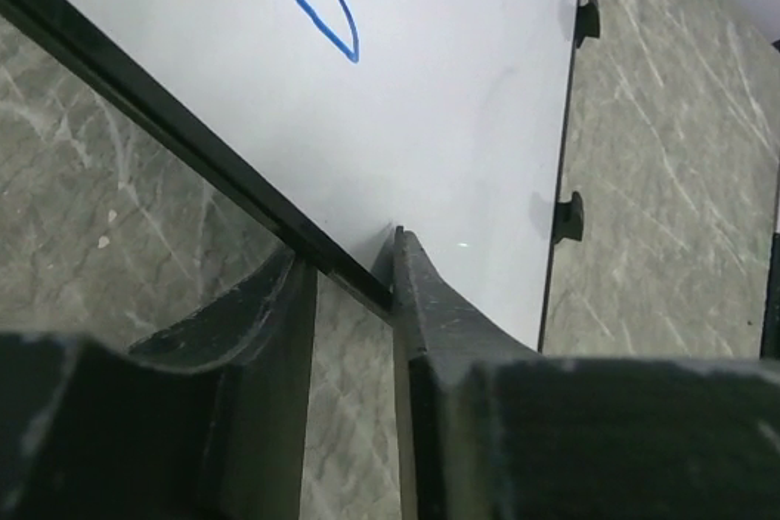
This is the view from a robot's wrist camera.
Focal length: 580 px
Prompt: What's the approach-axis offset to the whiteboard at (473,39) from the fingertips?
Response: 3.7 inches

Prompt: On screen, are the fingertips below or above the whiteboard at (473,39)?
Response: Below

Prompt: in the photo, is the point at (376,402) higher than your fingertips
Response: No

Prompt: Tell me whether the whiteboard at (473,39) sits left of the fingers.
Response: No

